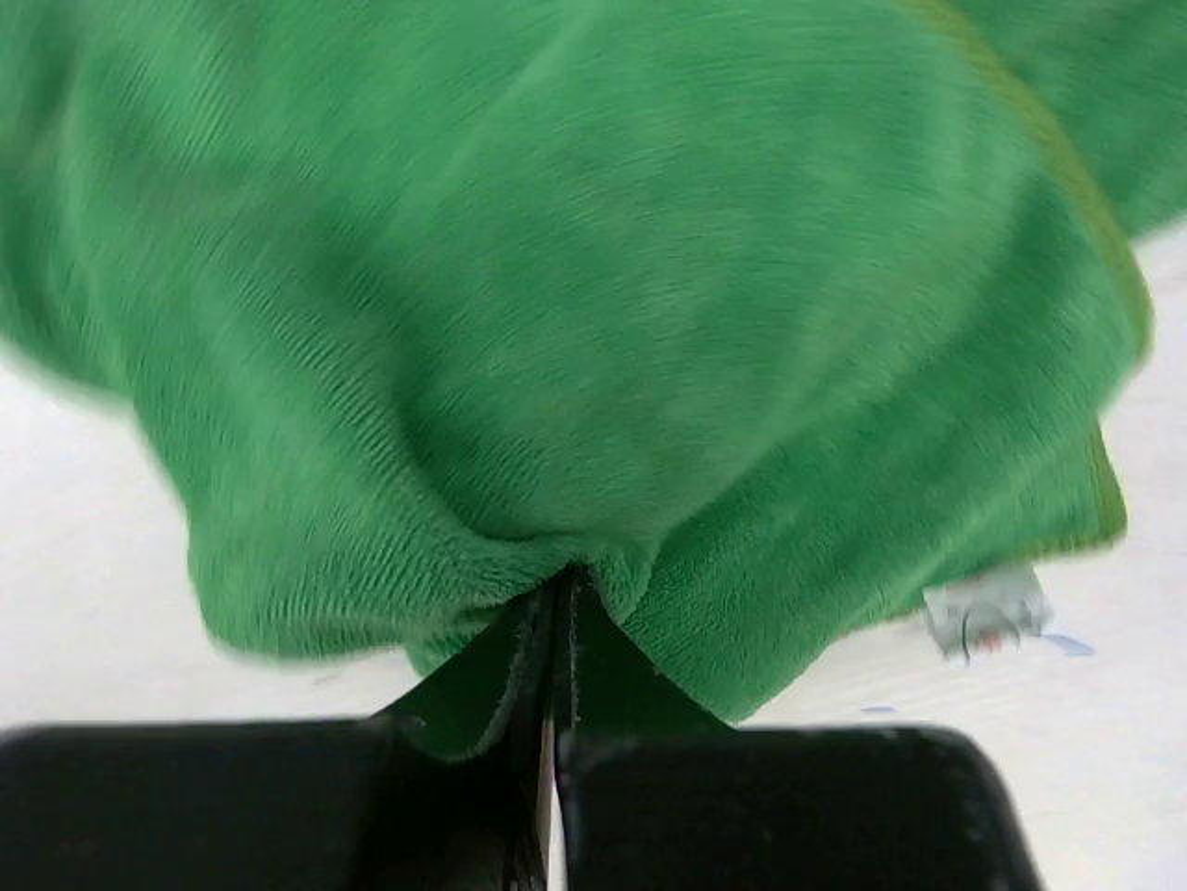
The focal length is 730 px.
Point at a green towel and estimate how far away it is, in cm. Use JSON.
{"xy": [739, 307], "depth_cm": 13.6}
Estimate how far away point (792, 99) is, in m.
0.127
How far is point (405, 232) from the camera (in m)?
0.133
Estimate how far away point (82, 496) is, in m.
0.162
